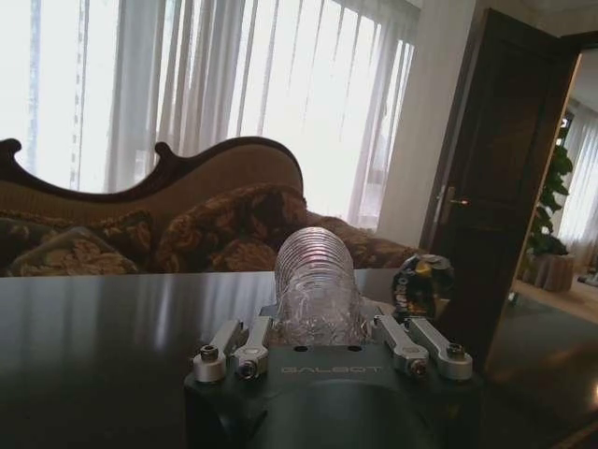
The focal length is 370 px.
Say which is nearer to the lens: the surface at (263, 130) or the spot @ (422, 283).
Going with the spot @ (422, 283).
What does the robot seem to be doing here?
It seems to be reaching for or gripping a clear plastic bottle at the table.
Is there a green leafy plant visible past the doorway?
Yes, a leafy plant can be seen through the doorway on the right.
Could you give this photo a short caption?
A robot gripper meets a clear ribbed bottle at a dark, glossy table in a room with an ornate sofa.
